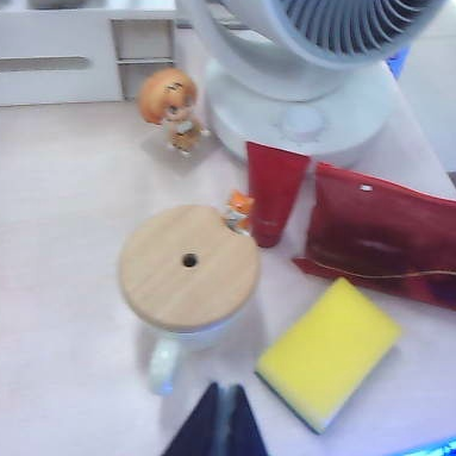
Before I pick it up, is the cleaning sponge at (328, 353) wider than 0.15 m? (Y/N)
N
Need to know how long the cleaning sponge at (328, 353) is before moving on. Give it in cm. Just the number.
10.8
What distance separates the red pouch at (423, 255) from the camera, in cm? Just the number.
46.1
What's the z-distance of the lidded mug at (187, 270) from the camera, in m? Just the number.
0.397
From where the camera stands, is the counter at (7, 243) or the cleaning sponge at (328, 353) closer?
cleaning sponge
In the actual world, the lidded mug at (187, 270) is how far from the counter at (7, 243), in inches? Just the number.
7.8
